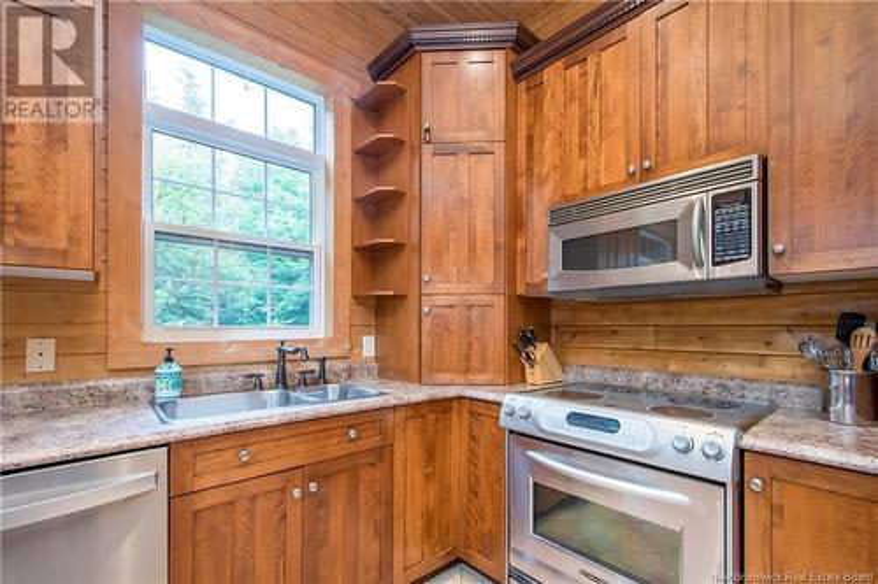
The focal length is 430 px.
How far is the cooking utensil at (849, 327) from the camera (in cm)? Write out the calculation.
Opposite edges: (847, 311), (847, 346)
Actual span ≈ 12.1 cm
Apparent span = 346 - 311 = 35 px
Depth = focal length · actual span / apparent span = 430 · 12.1 / 35 = 148.7 cm
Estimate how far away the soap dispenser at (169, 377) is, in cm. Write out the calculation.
Opposite edges: (168, 346), (168, 400)
Actual span ≈ 21.5 cm
Apparent span = 400 - 346 = 54 px
Depth = focal length · actual span / apparent span = 430 · 21.5 / 54 = 171.2 cm
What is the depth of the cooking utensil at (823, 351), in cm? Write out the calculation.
Opposite edges: (797, 344), (849, 357)
Actual span ≈ 18.3 cm
Apparent span = √((849 - 797)² + (357 - 344)²) = 54 px
Depth = focal length · actual span / apparent span = 430 · 18.3 / 54 = 145.7 cm
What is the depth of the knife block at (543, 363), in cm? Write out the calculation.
Opposite edges: (541, 341), (541, 385)
Actual span ≈ 22.6 cm
Apparent span = 385 - 341 = 44 px
Depth = focal length · actual span / apparent span = 430 · 22.6 / 44 = 220.9 cm
